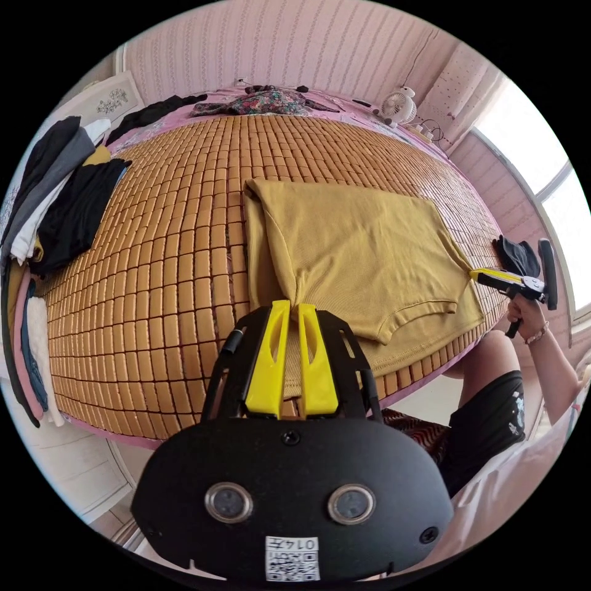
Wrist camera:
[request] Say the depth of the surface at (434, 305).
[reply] 25.7 cm
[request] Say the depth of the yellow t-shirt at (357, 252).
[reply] 25.7 cm
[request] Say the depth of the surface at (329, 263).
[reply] 24.2 cm
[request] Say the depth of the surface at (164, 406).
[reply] 15.4 cm
